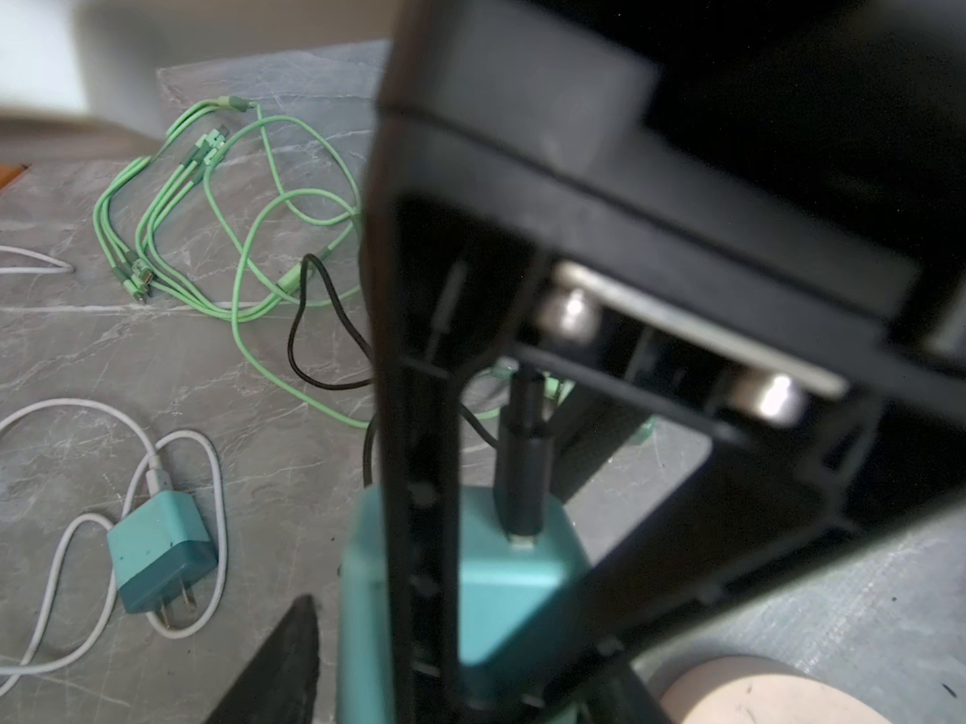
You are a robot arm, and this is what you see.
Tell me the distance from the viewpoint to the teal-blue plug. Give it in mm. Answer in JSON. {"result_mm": 233}
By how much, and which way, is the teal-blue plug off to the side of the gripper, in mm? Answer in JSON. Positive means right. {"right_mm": -142}
